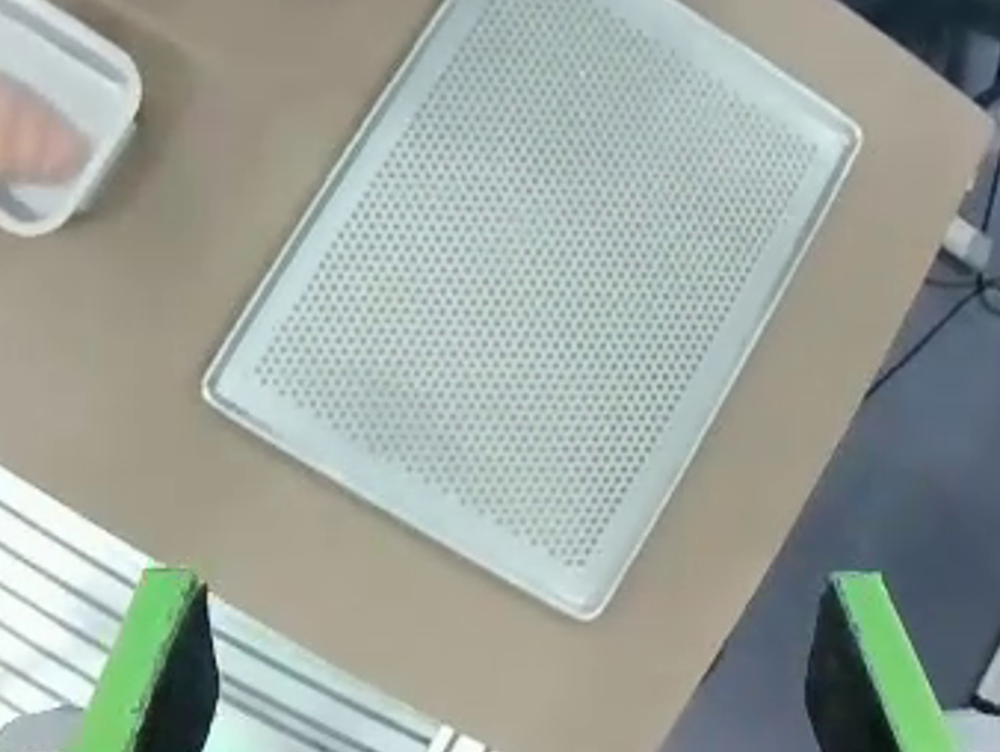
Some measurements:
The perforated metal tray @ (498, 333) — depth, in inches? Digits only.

28.1

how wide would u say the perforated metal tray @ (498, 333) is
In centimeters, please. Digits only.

30.6

